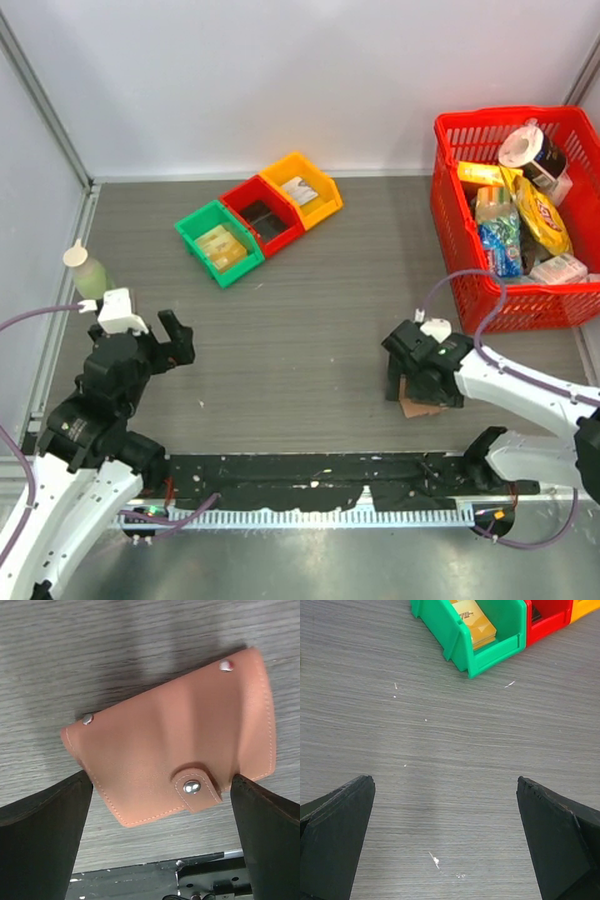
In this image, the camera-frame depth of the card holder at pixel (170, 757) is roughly 13cm.
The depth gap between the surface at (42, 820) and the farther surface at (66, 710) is 4cm.
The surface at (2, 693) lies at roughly 13cm from the camera.
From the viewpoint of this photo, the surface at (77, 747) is 13cm away.
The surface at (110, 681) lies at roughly 13cm from the camera.
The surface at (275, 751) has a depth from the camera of 14cm.
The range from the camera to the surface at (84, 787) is 14cm.
